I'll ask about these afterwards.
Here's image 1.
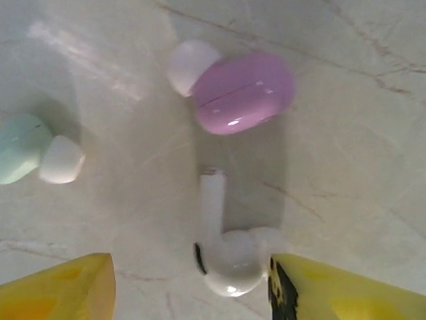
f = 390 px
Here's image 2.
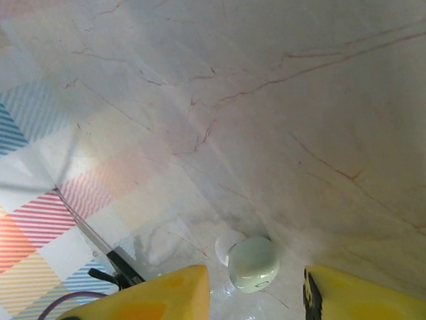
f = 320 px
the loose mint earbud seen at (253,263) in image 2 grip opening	2 cm.
